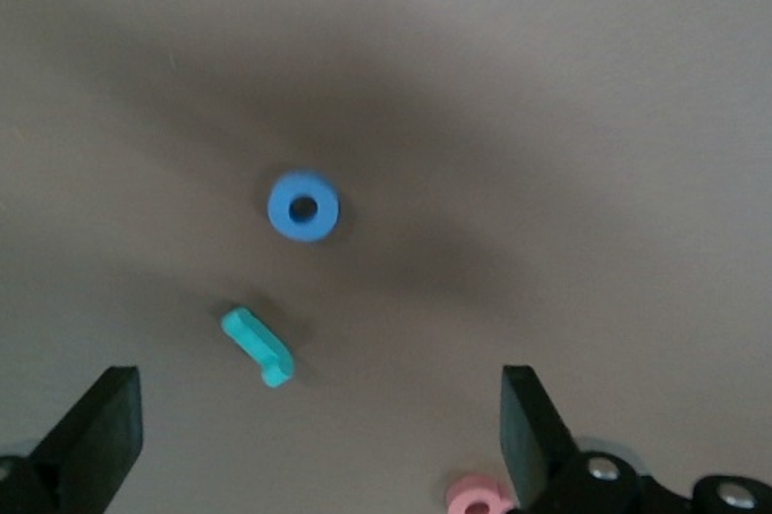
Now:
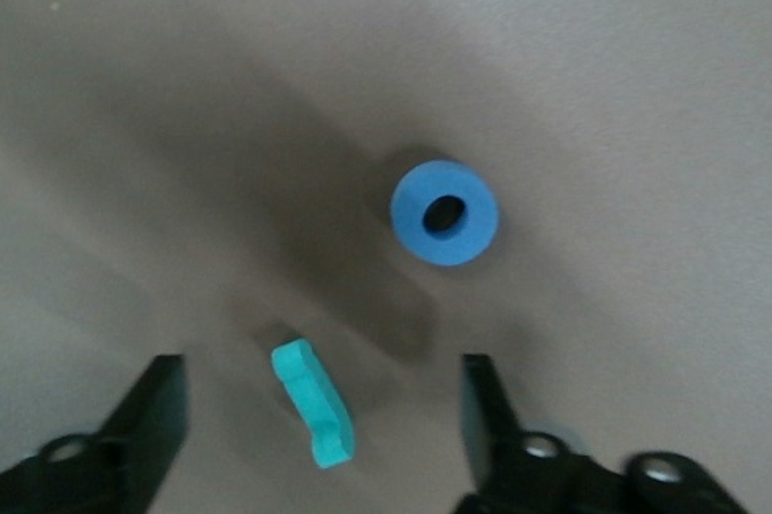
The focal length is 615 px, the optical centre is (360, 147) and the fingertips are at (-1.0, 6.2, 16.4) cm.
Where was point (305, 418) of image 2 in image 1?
[253, 357]
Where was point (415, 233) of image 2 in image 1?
[286, 224]
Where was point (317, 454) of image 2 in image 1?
[266, 378]
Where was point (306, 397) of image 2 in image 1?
[250, 344]
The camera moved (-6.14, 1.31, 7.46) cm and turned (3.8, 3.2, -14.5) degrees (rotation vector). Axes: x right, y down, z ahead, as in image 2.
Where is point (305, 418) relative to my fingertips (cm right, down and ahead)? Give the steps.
In image 1: (253, 357)
Lens distortion: small
Without the rotation = (253, 357) rotated by (-3.8, -3.2, 14.5) degrees = (158, 367)
Shift in x = 158 - 305 = -147 px
Pixels from centre = 158 - 360 = -202 px
Depth = (focal length × move right - pixels from centre × move ahead) / shift = (615 × (-6.14) - (-202) × 7.46) / (-147) = (-3776.1 - (-1506.92)) / (-147) = -2269.18 / (-147) = 15.4 cm
Right of the camera = (x - centre x) × depth / focal length = (305 - 360) × 15.4 / 615 = -1.4 cm
Down from the camera = (y - centre y) × depth / focal length = (418 - 147) × 15.4 / 615 = 6.8 cm
From the fingertips = (right, down, depth) - fingertips = (-1.4, 6.8, 15.4) - (-1.0, 6.2, 16.4) = (-0.4, 0.6, -1.0) cm
If I closed now, would that point be between the fingertips? yes
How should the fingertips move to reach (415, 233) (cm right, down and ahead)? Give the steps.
In image 1: (286, 224)
Lens distortion: small
Without the rotation = (286, 224) rotated by (-3.8, -3.2, 14.5) degrees = (228, 240)
Shift in x = 228 - 415 = -187 px
Pixels from centre = 228 - 360 = -132 px
Depth = (focal length × move right - pixels from centre × move ahead) / shift = (615 × (-6.14) - (-132) × 7.46) / (-187) = (-3776.1 - (-984.72)) / (-187) = -2791.38 / (-187) = 14.9 cm
Right of the camera = (x - centre x) × depth / focal length = (415 - 360) × 14.9 / 615 = 1.3 cm
Down from the camera = (y - centre y) × depth / focal length = (233 - 147) × 14.9 / 615 = 2.1 cm
From the fingertips = (right, down, depth) - fingertips = (1.3, 2.1, 14.9) - (-1.0, 6.2, 16.4) = (2.3, -4.1, -1.5) cm
If I closed now, would that point be between the fingertips? no
